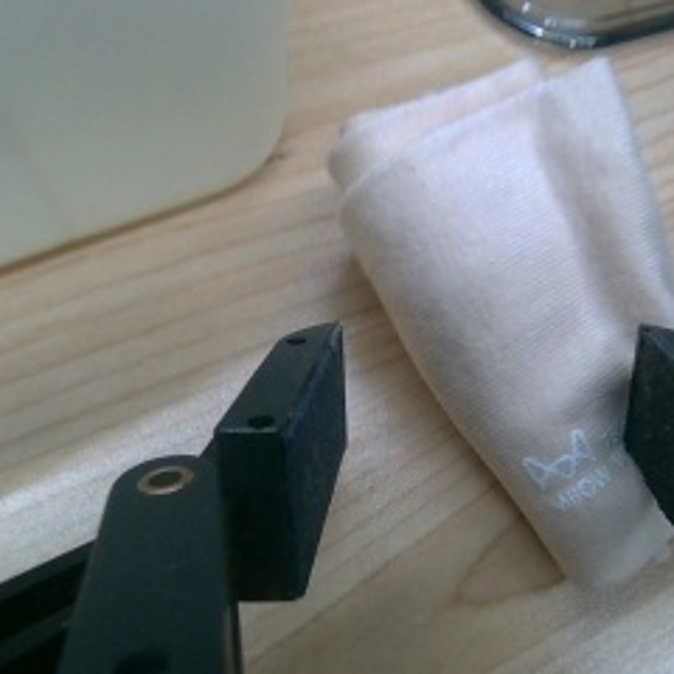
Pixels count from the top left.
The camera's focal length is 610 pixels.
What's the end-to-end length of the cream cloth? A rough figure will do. About 4 in.
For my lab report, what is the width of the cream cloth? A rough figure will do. Around 2 in, I'd say.
